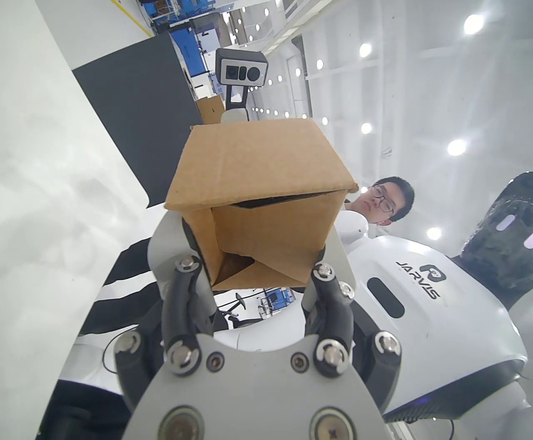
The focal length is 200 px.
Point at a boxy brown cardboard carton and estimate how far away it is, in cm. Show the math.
Position in the image: (260, 191)
Edges: (166, 208), (343, 200)
Size in pixels = sqrt((343 - 166)^2 + (208 - 200)^2) = 177 px
Real size ≈ 7.7 cm
Depth = focal length * real size / size in pixels = 200 * 7.7 / 177 = 8.7 cm
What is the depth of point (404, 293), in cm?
28.1
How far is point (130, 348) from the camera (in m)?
0.07
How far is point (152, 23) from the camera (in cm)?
421.3
